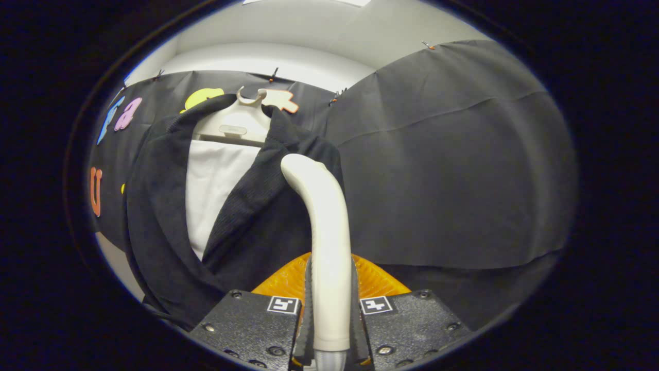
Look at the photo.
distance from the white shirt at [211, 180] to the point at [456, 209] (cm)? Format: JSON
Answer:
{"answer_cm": 36.0}
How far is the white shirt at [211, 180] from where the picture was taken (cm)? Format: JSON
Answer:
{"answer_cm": 15.9}
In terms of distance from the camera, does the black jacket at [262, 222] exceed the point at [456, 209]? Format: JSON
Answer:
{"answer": false}
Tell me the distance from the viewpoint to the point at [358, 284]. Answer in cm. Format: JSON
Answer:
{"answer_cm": 8.4}
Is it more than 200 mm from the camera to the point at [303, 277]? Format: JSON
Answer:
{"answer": false}
